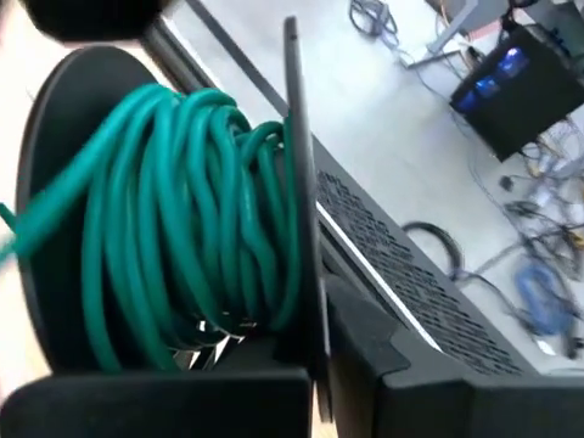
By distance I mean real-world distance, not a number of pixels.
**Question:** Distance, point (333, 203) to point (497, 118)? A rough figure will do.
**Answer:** Around 186 centimeters

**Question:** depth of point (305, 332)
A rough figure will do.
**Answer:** Around 7 centimeters

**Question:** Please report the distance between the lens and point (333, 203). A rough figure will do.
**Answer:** Around 59 centimeters

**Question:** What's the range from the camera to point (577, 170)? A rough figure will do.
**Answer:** Around 215 centimeters

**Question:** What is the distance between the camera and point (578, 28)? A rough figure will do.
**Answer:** Around 181 centimeters

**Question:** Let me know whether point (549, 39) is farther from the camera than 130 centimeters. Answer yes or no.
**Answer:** Yes

